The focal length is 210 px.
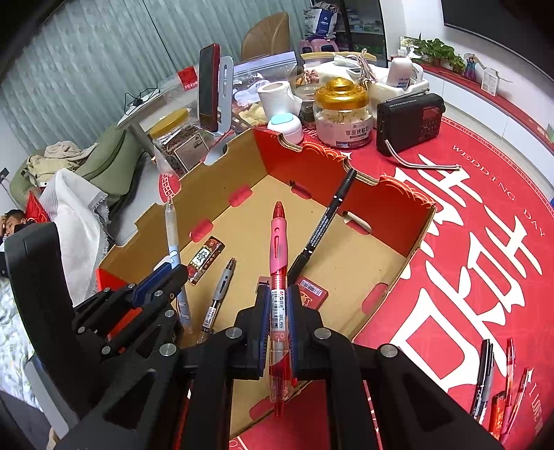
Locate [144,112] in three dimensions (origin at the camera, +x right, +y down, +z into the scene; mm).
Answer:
(-758, -699, 870)

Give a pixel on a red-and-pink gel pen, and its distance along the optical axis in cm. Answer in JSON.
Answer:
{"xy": [279, 263], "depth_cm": 12.7}

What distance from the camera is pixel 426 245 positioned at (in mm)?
207

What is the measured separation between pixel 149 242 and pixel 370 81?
0.42 m

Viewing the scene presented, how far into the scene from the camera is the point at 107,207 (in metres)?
0.97

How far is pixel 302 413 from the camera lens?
0.15m

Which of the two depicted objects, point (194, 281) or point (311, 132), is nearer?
point (194, 281)

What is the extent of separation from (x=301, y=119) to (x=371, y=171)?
174mm

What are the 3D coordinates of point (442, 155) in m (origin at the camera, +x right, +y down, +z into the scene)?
(0.285, -0.143, 0.272)

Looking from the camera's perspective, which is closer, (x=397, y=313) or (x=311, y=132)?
(x=397, y=313)

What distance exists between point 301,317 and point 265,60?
1.625ft

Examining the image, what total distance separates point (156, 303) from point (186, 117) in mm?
434

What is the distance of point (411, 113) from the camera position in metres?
0.24

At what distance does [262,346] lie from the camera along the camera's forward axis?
76 mm

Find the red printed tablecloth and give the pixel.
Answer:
[485, 194]

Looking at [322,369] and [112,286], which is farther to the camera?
[112,286]

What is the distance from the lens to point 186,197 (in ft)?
0.84

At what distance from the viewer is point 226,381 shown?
55 mm

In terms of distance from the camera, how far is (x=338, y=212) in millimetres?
256
